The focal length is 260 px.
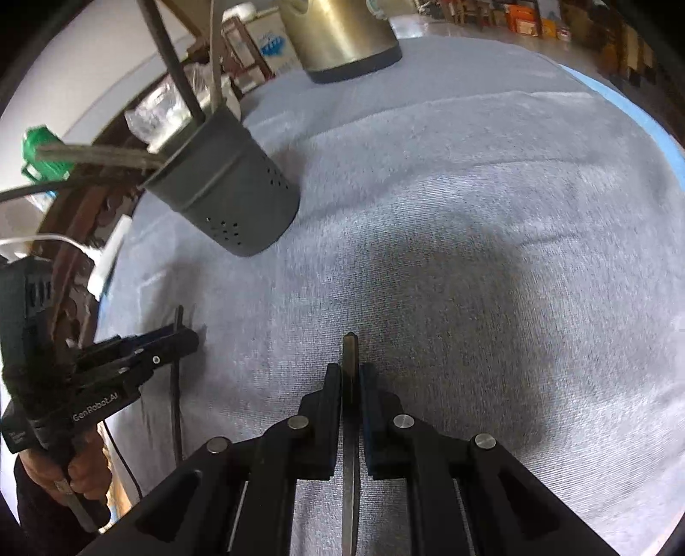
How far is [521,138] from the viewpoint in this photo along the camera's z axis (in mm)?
139

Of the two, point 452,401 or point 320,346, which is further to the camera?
point 320,346

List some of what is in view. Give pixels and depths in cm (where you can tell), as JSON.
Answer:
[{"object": "brass-coloured kettle", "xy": [342, 38]}, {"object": "dark grey perforated utensil holder", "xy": [231, 200], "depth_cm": 14.0}]

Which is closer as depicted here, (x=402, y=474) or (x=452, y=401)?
(x=402, y=474)

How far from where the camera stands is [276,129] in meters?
0.264

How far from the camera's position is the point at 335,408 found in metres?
0.086

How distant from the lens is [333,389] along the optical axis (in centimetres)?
9.6

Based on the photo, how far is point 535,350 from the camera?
98 millimetres

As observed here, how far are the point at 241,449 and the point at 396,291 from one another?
0.103m

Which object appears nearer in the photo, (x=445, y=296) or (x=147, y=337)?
(x=445, y=296)

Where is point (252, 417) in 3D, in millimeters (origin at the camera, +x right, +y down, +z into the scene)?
(-56, 69, 139)

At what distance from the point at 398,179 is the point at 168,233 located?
0.283 metres

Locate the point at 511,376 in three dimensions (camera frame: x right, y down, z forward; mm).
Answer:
(74, 34, 99)

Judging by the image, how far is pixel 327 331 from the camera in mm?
142

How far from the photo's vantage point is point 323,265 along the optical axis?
15.8 centimetres

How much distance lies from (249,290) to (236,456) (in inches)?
5.01

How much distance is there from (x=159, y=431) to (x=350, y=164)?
0.910 feet

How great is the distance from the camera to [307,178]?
0.647 ft
